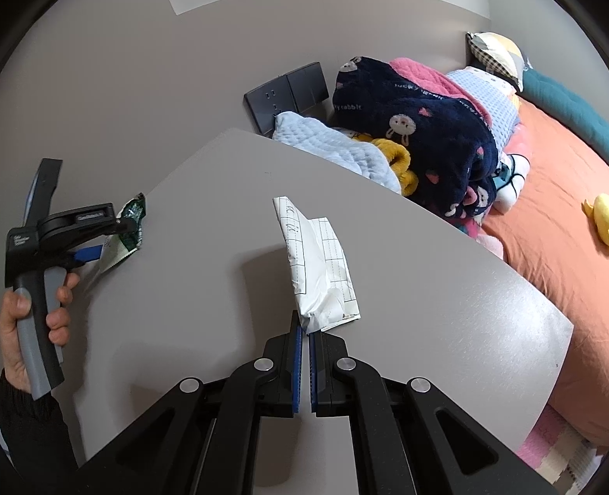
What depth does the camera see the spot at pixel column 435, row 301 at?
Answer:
14.0cm
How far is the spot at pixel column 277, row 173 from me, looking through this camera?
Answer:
24.4cm
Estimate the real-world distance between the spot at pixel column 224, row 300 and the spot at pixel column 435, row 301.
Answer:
15.5cm
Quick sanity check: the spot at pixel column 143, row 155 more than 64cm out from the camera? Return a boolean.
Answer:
False
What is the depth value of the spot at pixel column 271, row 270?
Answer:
18.3cm
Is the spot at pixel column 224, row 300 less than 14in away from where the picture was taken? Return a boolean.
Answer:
True
